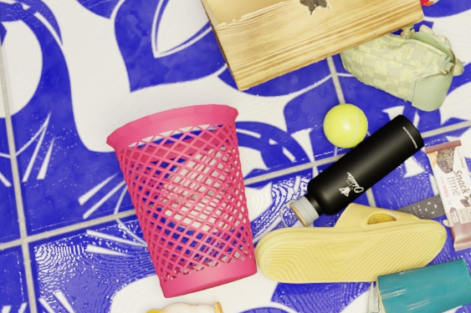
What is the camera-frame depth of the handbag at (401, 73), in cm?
114.7
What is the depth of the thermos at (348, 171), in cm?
110.6
